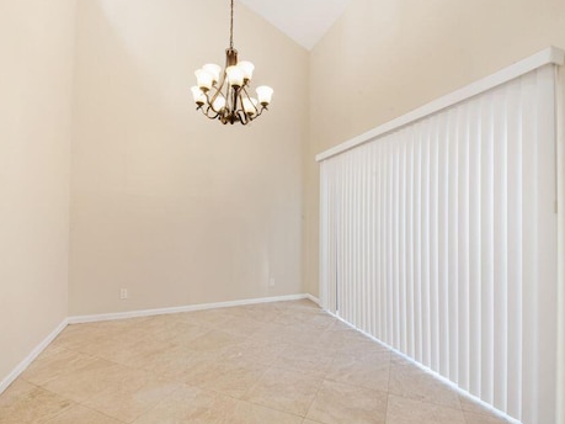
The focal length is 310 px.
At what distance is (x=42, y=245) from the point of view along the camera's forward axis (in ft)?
9.97

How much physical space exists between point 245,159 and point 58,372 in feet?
10.7

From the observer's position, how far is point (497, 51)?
2.01 metres

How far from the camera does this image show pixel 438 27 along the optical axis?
2.51 m

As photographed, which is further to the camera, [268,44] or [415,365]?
[268,44]

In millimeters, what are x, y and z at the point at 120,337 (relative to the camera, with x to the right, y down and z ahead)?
(-1731, 1346, 3312)

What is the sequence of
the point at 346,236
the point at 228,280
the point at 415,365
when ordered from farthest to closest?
1. the point at 228,280
2. the point at 346,236
3. the point at 415,365

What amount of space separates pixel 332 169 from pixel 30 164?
324cm

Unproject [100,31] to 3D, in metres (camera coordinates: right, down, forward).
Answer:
(-2.27, -2.25, 3.99)

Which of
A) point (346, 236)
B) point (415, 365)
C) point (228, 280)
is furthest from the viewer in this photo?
point (228, 280)

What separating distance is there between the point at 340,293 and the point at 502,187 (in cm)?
243

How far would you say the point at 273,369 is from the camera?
8.41 feet

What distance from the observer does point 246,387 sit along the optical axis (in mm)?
2266

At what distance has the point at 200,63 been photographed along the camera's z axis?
176 inches

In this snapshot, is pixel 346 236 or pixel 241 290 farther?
pixel 241 290

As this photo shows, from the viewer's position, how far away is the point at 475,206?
2.11 metres

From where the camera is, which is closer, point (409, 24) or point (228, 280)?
point (409, 24)

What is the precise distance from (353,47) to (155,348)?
13.4ft

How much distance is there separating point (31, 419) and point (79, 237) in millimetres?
2333

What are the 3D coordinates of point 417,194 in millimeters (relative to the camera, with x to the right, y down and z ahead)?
(1203, -153, 2651)

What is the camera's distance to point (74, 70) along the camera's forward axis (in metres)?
3.84

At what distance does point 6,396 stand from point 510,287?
11.4 feet

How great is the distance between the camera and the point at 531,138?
1763 millimetres
